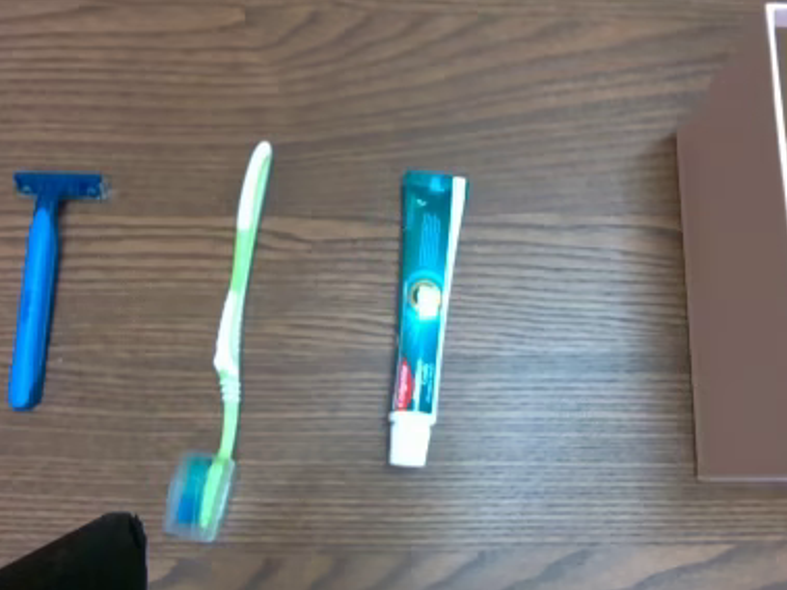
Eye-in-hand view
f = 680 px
Can you confirm the jaws are lined up with the toothpaste tube at pixel (426, 316) to within 4 centimeters?
No.
What distance along the pointing axis separates the jaws from the green toothbrush at pixel (235, 329)? Measure in centimetres. Number only.
20.8
By how much should the gripper move forward to bring its tips level with the blue razor at pixel (34, 289)? Measure in centimetres. Number only.
20.7
Does the green toothbrush at pixel (235, 329) sit on the left-hand side of the gripper in this picture?
Yes.
What direction, left or right, puts the gripper in line with the blue razor at pixel (34, 289)?
left
By how much should the gripper move forward to bring its tips level with the toothpaste tube at pixel (426, 316)? Measure in centimetres. Number only.
20.7
